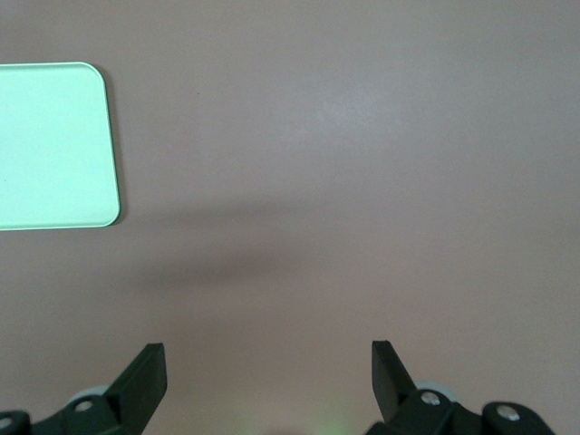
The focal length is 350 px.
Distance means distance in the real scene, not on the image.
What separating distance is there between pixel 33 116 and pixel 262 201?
0.398 metres

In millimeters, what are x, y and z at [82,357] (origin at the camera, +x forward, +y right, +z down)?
(646, -389, 258)

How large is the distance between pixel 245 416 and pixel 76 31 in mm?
729

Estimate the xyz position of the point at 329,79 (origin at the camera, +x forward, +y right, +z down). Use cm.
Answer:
(56.1, 5.9, -22.4)

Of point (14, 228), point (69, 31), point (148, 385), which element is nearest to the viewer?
point (148, 385)

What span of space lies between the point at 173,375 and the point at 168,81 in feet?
1.717

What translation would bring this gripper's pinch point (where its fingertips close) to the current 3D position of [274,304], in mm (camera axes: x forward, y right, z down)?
(463, -22, 92)

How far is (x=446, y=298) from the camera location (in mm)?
625

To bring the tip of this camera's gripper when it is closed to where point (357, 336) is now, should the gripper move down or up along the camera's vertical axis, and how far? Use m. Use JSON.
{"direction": "down", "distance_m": 0.155}

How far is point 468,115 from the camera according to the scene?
57.0 cm

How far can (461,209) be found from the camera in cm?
59.7

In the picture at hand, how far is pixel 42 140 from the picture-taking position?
57.5 centimetres

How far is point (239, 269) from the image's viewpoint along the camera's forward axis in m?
0.616

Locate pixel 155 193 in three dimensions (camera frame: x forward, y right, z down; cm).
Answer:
(59.4, -23.2, -4.3)

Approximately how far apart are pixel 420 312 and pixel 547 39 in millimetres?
490

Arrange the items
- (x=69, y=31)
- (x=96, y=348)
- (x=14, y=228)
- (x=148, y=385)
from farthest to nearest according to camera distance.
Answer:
(x=96, y=348), (x=14, y=228), (x=69, y=31), (x=148, y=385)

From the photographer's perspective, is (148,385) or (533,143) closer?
(148,385)

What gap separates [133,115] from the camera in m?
0.571

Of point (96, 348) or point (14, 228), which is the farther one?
point (96, 348)

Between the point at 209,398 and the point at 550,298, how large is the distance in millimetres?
652

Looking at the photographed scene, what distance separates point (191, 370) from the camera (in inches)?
25.59

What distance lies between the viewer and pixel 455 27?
21.51 inches

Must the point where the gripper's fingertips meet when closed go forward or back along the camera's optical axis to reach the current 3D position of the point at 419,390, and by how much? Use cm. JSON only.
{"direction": "back", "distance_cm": 5.4}

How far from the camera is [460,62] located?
0.556m

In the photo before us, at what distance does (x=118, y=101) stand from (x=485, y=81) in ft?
1.954

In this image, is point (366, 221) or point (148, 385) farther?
point (366, 221)

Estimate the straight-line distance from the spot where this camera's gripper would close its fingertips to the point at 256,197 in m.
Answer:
0.444
